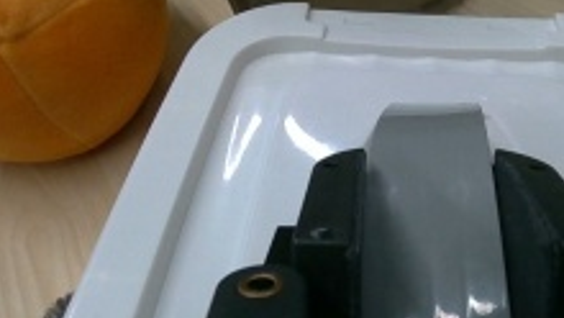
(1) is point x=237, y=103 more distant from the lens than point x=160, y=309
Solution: Yes.
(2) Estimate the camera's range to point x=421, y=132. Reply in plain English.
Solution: Around 0.099 m.
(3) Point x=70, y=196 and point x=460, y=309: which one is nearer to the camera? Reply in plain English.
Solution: Pretty sure it's point x=460, y=309.
